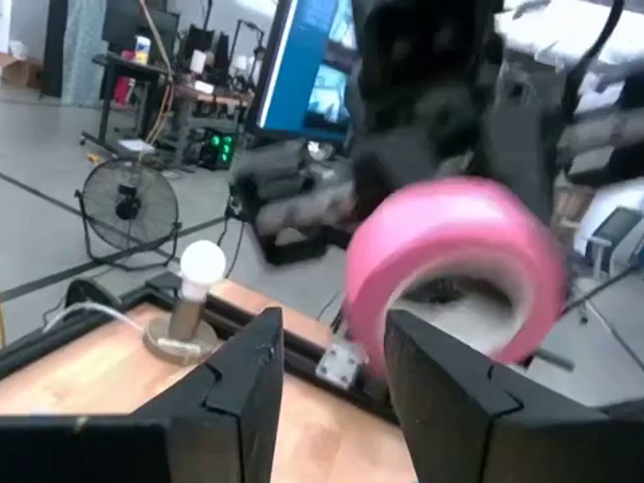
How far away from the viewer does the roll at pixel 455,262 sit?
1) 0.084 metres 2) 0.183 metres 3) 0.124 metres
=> 3
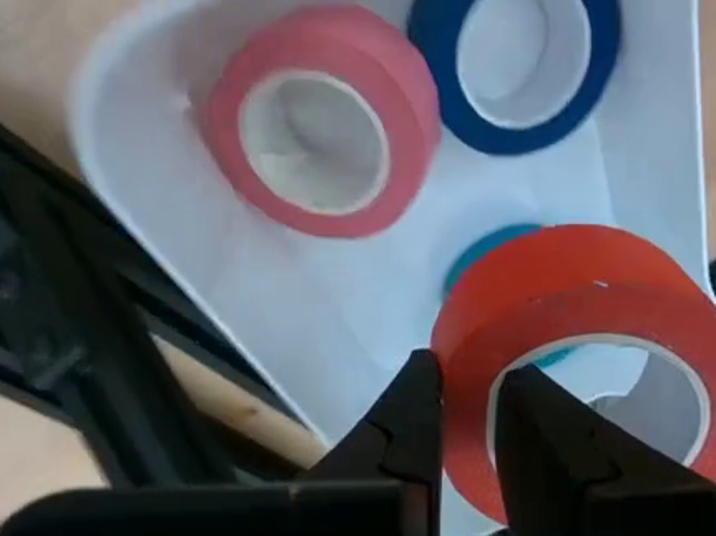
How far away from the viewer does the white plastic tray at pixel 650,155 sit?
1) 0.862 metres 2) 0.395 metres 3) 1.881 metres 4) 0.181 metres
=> 4
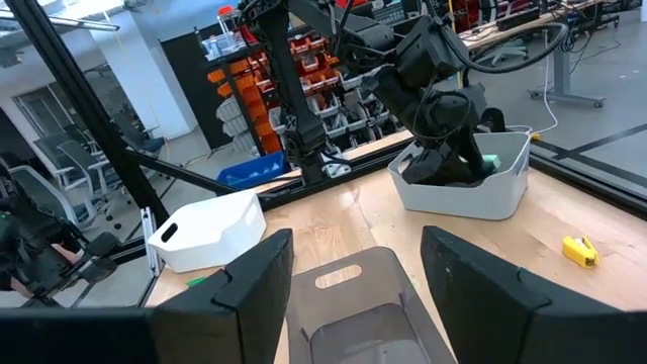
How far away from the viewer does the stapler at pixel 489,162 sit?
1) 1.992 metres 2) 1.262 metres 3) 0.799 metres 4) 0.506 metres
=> 4
